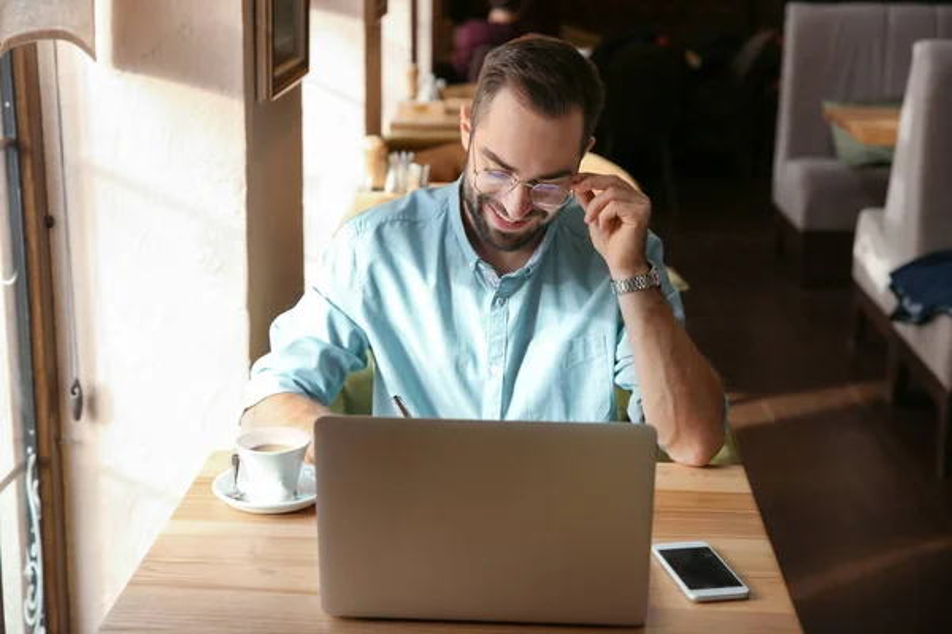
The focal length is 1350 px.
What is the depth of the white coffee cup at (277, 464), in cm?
162.4
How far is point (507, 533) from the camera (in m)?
1.303
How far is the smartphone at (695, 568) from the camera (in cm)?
147.6
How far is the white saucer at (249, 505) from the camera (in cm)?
162.5
